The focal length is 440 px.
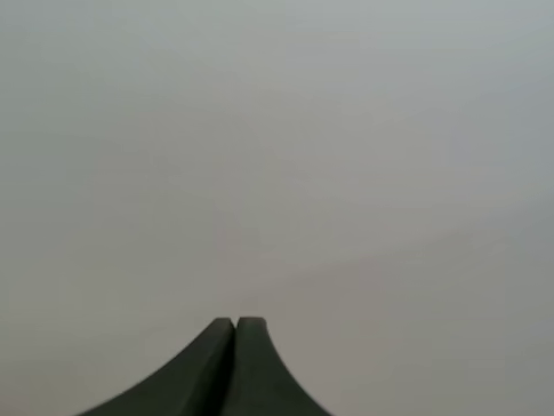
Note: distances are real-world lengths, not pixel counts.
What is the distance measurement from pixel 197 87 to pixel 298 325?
180 millimetres

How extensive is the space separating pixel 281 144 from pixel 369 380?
0.190 metres

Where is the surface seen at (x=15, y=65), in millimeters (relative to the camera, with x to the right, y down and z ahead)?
(-167, -91, 286)

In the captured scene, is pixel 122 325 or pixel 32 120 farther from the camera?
pixel 122 325

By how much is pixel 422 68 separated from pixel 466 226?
10.7 centimetres

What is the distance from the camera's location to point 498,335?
1.020ft

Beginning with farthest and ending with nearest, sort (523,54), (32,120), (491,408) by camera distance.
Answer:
1. (491,408)
2. (32,120)
3. (523,54)

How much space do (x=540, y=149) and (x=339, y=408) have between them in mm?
237

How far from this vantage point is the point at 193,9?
0.270 meters

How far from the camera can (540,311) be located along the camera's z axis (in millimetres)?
303

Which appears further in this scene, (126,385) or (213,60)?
(126,385)

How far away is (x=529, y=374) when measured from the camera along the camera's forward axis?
1.045ft

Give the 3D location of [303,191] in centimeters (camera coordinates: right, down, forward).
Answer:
(1.7, -1.1, 29.2)

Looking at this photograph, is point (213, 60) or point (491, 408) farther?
point (491, 408)

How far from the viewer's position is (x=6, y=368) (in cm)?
36.4

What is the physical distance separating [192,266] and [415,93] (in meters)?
0.189

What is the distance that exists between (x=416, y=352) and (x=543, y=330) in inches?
3.55

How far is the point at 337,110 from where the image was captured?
10.92 inches

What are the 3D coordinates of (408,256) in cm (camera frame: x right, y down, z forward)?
(9.0, 3.3, 29.9)

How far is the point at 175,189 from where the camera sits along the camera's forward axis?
300 mm

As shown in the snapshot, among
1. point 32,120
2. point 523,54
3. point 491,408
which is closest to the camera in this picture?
point 523,54

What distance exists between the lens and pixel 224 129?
11.26 inches

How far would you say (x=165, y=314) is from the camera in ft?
1.085
